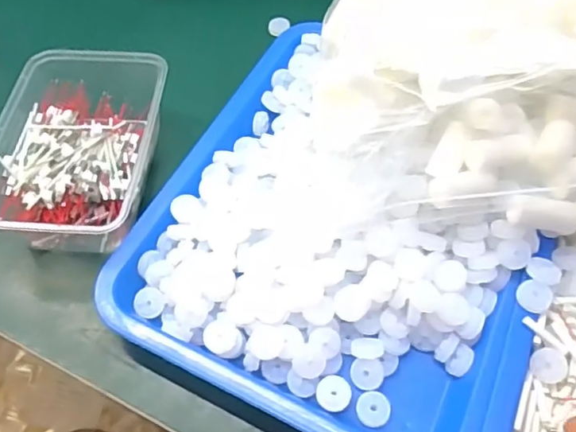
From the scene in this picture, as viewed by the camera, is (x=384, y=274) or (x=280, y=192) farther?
(x=280, y=192)

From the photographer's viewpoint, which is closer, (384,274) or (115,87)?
(384,274)

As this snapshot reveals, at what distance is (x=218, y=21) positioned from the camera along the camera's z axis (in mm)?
664

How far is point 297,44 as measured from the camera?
0.508 metres

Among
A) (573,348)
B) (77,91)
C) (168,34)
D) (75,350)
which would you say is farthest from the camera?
(168,34)

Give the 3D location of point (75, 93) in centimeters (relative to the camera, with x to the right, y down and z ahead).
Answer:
(-17.8, -10.2, 46.7)

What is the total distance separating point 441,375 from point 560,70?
0.209 m

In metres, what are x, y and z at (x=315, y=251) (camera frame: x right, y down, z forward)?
(0.019, 0.024, 0.393)

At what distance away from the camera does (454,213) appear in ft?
1.258

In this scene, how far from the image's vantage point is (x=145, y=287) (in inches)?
15.42

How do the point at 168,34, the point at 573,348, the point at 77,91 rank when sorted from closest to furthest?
the point at 573,348 < the point at 77,91 < the point at 168,34

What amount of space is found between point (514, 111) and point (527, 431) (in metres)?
0.212

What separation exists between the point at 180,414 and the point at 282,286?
0.341 feet

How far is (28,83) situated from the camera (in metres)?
0.447

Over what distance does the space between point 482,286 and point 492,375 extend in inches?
2.42

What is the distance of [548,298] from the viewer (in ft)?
1.185

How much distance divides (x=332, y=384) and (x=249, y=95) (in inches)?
9.71

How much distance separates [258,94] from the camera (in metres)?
0.479

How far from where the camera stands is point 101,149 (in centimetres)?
43.8

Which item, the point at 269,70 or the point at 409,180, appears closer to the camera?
the point at 409,180

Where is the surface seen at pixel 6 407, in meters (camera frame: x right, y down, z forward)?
(-0.419, 0.285, 0.842)

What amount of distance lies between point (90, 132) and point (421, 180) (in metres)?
0.256

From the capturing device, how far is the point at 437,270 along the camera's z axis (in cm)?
37.4
